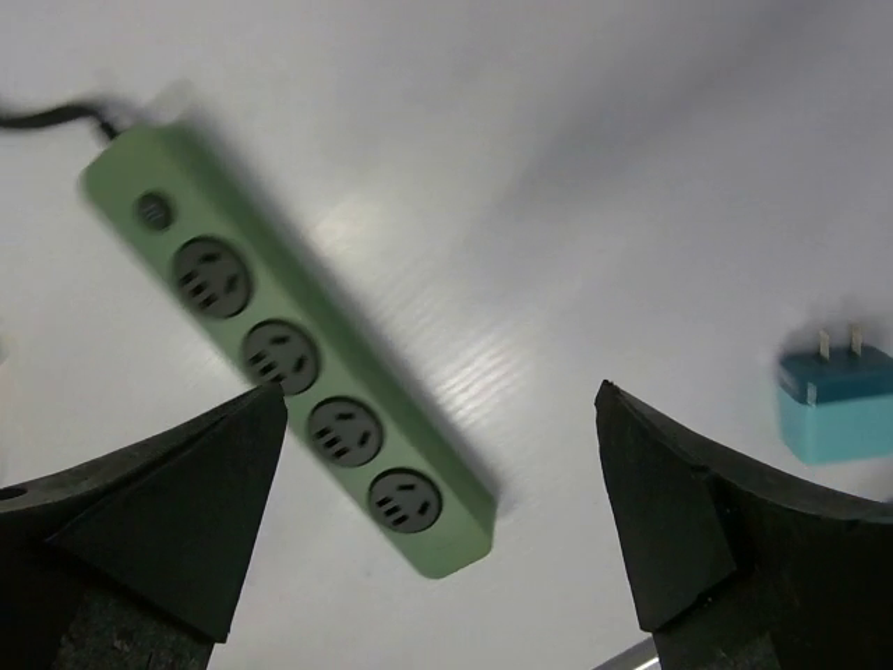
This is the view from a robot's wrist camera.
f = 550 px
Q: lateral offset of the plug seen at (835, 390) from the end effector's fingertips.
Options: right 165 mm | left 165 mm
right 165 mm
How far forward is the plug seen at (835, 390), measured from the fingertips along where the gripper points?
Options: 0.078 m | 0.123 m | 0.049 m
0.049 m
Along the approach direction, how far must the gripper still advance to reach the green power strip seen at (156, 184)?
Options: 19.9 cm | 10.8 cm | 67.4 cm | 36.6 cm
10.8 cm
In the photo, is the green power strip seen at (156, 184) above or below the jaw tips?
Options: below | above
above
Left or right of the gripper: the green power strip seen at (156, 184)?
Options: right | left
left
